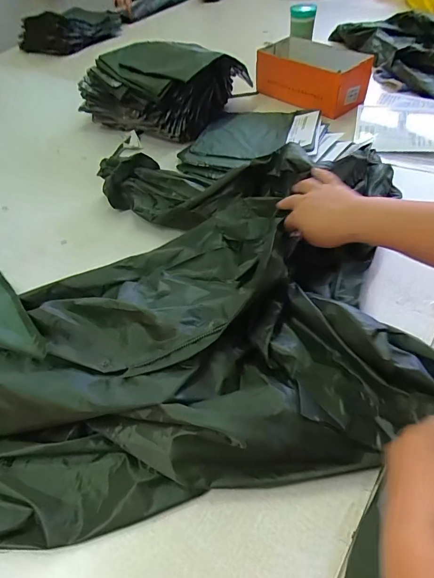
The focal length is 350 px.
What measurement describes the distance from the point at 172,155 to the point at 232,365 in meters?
0.632

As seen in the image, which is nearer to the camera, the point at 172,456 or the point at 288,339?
the point at 172,456

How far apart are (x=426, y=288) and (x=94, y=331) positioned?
54.9 cm

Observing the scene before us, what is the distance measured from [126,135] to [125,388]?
75.3cm

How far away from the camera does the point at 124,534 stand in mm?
398

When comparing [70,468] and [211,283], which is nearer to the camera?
[70,468]

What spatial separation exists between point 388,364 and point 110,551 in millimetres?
380

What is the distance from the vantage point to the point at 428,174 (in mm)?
840

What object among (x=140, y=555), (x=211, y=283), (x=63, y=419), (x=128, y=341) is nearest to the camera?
(x=140, y=555)

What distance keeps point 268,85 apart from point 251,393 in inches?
38.35

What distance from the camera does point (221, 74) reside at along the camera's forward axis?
89.9 centimetres

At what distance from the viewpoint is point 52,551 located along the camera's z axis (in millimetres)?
395

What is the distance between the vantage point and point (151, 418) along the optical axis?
423 mm

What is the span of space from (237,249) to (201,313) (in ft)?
0.470

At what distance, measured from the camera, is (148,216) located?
0.718m

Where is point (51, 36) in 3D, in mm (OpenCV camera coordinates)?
(-632, -966, 1331)

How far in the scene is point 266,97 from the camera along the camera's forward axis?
3.592 feet

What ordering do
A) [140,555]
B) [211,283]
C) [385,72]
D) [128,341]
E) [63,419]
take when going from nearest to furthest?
1. [140,555]
2. [63,419]
3. [128,341]
4. [211,283]
5. [385,72]

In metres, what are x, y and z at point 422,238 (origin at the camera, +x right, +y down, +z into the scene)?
(0.222, -0.055, 0.376)

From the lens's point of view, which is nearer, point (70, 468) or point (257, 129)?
point (70, 468)

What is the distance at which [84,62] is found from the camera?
4.432ft

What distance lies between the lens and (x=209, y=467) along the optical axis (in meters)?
0.404

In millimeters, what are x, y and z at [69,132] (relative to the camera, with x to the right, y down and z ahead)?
(-436, -465, 1034)
